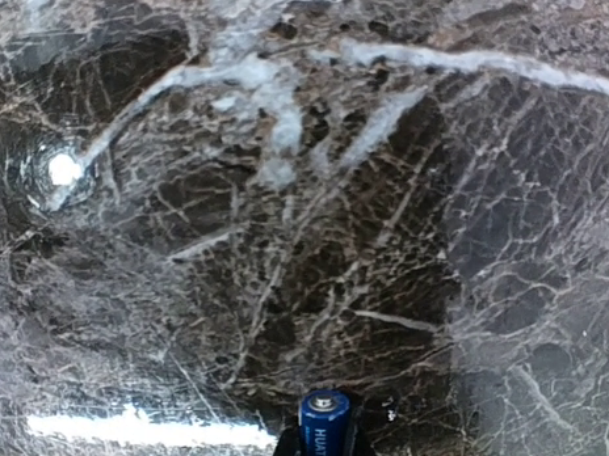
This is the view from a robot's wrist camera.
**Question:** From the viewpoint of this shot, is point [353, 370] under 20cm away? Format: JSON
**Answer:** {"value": true}

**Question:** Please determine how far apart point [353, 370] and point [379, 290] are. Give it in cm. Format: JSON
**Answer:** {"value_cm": 1.9}

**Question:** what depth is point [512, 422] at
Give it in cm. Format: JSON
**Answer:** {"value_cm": 9.4}

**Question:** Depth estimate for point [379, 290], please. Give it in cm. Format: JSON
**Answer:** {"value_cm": 8.7}

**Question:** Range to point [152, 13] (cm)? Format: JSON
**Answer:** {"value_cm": 7.6}

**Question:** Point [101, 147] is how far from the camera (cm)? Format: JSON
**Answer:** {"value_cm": 8.2}

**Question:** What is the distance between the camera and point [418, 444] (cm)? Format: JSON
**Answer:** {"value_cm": 9.6}

